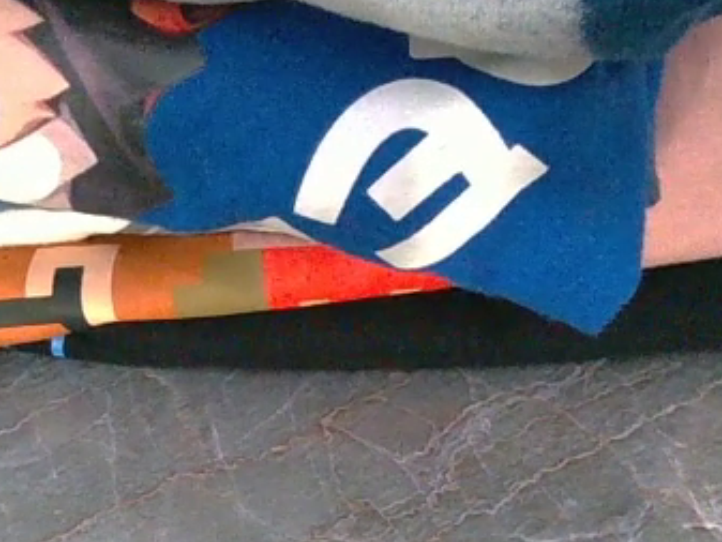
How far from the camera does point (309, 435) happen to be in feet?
0.627

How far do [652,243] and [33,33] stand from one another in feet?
0.431

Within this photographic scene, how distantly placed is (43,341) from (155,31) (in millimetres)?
113

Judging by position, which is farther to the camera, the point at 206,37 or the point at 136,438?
the point at 136,438

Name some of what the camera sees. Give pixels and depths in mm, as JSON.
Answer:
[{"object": "t-shirts", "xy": [268, 41], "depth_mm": 120}]

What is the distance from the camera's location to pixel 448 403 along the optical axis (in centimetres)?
19.4

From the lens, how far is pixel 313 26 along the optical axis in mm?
120

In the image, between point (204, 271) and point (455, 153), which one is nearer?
point (455, 153)

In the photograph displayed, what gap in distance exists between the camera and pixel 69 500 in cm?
18.5

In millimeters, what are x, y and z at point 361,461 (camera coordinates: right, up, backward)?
(0, -43, -185)

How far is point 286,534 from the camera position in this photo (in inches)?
6.87

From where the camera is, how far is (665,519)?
6.64 inches

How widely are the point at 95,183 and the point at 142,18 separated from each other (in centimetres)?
2.8

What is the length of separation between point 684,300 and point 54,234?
0.468 feet

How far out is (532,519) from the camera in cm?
17.1

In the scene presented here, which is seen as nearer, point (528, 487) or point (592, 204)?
point (592, 204)

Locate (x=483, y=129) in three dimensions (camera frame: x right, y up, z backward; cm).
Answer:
(1.7, 2.0, -12.0)

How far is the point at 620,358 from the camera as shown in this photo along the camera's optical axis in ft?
0.646
